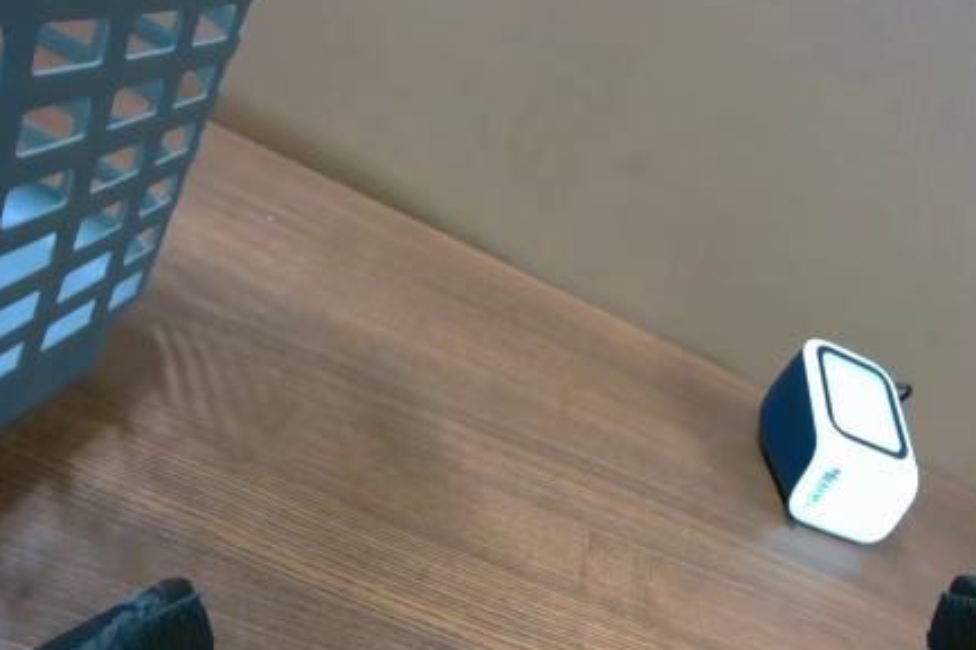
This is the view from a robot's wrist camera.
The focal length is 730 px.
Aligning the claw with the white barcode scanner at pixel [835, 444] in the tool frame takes 170 millimeters right and 189 millimeters down.
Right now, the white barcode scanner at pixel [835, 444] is 422 millimeters from the gripper tips.
